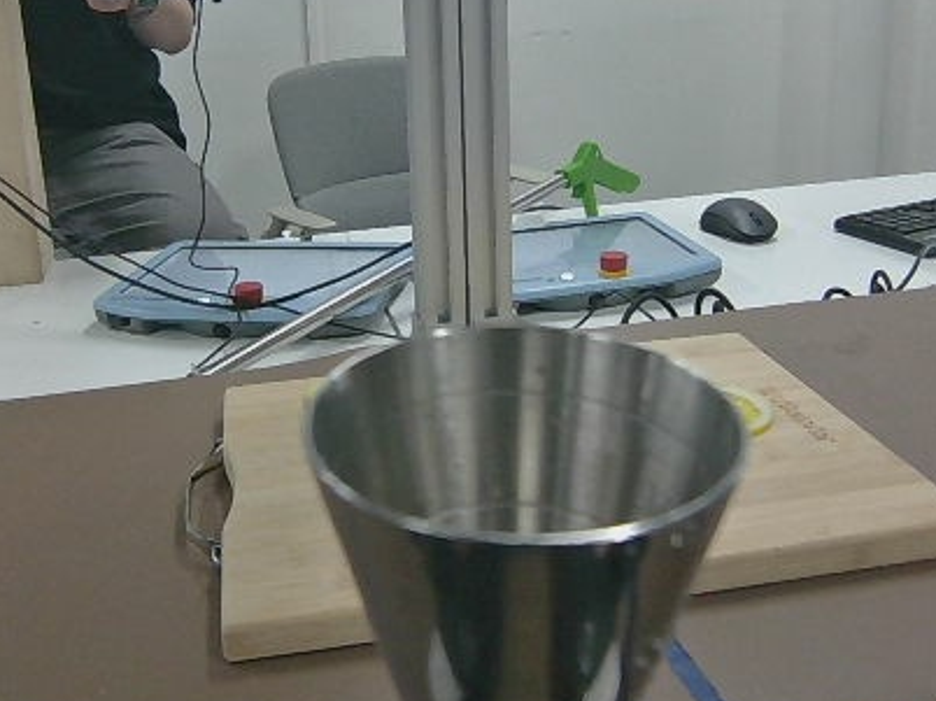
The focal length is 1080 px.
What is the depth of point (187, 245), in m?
1.271
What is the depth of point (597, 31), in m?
2.741
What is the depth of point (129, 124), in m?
1.645
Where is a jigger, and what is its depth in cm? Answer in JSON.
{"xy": [529, 483], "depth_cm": 16.5}
